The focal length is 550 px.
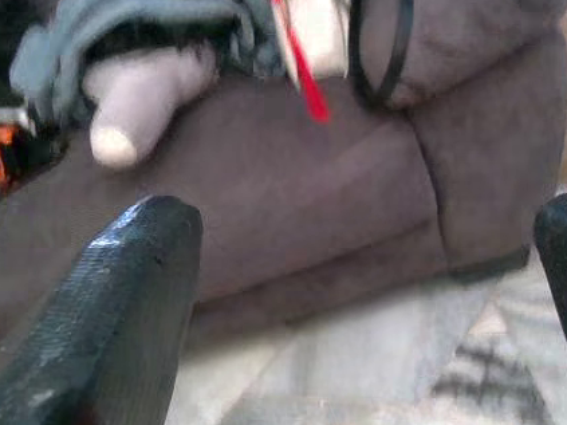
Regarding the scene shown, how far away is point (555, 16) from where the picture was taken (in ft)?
2.078

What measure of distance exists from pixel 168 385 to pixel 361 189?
0.688 metres

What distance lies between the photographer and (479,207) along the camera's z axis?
82.8cm

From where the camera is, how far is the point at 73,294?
0.223ft

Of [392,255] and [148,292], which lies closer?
[148,292]

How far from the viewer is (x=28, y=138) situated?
1046 millimetres

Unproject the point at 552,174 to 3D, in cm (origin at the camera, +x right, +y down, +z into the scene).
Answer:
(41.9, -5.8, 80.6)

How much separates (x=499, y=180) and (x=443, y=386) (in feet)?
1.136

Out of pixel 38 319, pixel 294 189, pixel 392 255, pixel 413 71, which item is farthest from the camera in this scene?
pixel 392 255

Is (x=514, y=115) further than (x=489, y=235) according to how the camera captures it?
No

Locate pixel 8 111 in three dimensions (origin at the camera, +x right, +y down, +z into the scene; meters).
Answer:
(-0.516, -0.191, 1.053)

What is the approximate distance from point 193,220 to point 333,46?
2.474ft

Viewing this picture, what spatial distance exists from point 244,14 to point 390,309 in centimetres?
58.7

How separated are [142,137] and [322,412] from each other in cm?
53.6

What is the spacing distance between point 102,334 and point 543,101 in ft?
2.572

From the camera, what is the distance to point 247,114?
82.9 centimetres

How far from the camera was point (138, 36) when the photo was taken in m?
0.866

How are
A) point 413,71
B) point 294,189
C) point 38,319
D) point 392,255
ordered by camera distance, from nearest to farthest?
point 38,319
point 413,71
point 294,189
point 392,255

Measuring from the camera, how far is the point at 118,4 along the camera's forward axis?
85.7cm

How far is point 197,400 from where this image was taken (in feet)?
3.409

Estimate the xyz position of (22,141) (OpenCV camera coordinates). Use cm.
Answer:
(-48.1, -13.3, 103.5)

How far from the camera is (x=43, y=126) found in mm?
1037

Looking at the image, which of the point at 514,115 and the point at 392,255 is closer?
the point at 514,115
